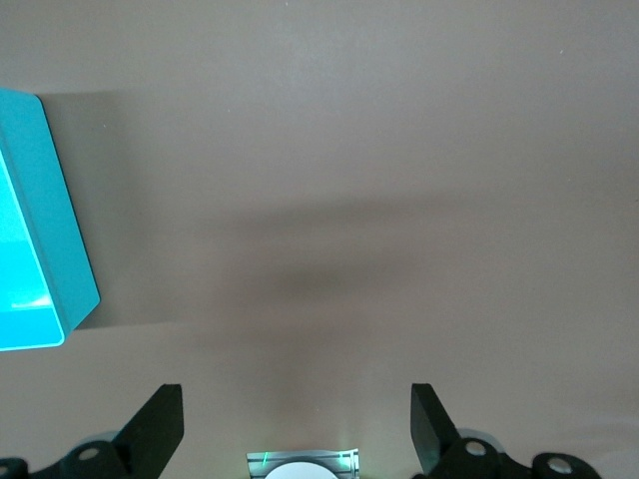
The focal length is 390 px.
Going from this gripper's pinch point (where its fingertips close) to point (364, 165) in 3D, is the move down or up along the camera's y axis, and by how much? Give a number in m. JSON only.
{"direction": "up", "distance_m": 0.168}

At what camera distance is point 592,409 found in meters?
0.645

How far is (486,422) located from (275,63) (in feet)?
2.144

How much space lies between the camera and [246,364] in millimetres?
621

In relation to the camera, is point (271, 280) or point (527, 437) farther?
point (527, 437)

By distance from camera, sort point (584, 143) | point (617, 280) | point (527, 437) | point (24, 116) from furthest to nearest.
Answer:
point (527, 437) → point (617, 280) → point (584, 143) → point (24, 116)

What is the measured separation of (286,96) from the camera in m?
0.493

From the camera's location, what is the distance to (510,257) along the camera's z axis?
0.561 meters

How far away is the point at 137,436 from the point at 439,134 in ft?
1.604

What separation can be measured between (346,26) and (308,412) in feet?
1.908

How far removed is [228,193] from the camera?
1.749ft

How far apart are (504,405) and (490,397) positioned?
0.031 metres

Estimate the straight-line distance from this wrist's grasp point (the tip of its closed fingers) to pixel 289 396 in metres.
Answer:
0.515

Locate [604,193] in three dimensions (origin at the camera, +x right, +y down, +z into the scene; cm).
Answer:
(39.0, -7.0, 53.0)

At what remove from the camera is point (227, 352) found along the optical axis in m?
0.614

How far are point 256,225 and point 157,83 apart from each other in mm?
220

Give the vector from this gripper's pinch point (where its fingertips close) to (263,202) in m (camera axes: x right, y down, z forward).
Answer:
(-0.072, -0.120, 0.373)

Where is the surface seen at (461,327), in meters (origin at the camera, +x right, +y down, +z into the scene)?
(0.215, 0.130, 0.597)

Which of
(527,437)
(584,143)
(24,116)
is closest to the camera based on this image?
(24,116)

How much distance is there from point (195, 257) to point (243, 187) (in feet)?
0.423

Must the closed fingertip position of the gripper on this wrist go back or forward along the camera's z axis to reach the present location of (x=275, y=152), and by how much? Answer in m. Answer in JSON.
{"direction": "forward", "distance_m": 0.351}

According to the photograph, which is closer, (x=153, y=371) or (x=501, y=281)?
(x=501, y=281)

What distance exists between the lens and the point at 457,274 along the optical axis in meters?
0.569

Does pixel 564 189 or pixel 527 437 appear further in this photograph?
pixel 527 437

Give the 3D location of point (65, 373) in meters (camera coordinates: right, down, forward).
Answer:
(-0.422, 0.213, 0.628)

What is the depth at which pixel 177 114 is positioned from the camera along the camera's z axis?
501 mm

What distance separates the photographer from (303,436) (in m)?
0.667
